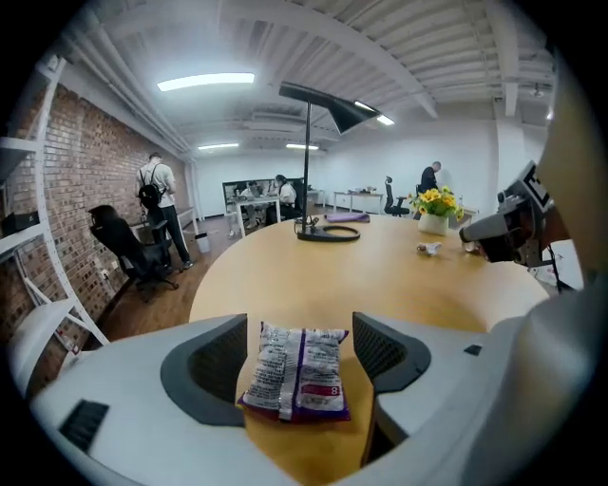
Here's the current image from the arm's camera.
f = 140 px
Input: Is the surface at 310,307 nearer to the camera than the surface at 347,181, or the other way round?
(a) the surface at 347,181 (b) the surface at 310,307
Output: (b)
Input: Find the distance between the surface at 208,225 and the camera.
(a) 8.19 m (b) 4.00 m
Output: (b)
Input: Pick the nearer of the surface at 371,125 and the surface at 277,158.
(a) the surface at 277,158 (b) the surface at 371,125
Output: (b)
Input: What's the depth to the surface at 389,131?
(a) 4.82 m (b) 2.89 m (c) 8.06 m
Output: (b)
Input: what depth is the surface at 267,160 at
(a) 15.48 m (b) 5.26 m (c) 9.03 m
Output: (b)
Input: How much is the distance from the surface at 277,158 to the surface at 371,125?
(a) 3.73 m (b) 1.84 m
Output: (a)
